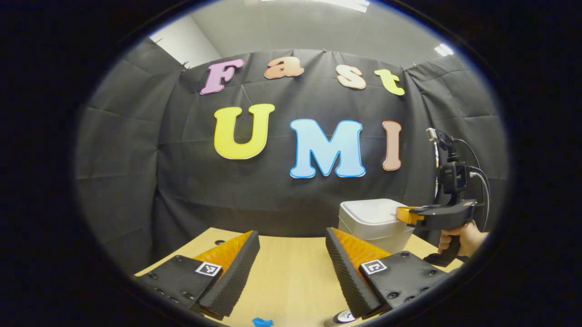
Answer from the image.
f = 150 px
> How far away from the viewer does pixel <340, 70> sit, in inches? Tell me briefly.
From the lens, pixel <340, 70> is about 24.6 inches away.
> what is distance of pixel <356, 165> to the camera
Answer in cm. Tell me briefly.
Looking through the camera, pixel <356, 165> is about 64.0 centimetres away.
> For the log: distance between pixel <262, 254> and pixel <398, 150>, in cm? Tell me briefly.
As the crow flies, pixel <262, 254> to pixel <398, 150> is 90.3 centimetres.
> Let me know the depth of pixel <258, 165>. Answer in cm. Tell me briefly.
Pixel <258, 165> has a depth from the camera of 70.0 centimetres.
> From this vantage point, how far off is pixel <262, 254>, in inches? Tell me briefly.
The camera sees pixel <262, 254> at a depth of 21.0 inches.
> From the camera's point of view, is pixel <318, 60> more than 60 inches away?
no
